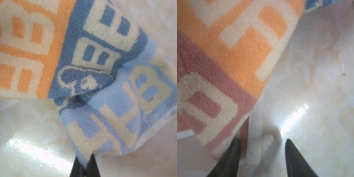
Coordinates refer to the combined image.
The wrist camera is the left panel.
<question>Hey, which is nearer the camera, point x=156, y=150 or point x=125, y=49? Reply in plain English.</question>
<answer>Of point x=156, y=150 and point x=125, y=49, nearest the camera position is point x=125, y=49.</answer>
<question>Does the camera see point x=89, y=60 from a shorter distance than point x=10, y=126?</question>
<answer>Yes.</answer>
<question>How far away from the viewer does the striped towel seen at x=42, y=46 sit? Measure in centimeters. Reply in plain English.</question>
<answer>In camera coordinates, the striped towel seen at x=42, y=46 has a depth of 10.7 centimeters.</answer>
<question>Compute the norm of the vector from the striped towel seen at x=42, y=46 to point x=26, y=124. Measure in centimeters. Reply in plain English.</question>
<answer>The vector from the striped towel seen at x=42, y=46 to point x=26, y=124 has a length of 9.2 centimeters.</answer>
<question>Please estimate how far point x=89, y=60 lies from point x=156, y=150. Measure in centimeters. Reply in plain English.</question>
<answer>The estimated distance from point x=156, y=150 to point x=89, y=60 is 13.0 centimeters.</answer>
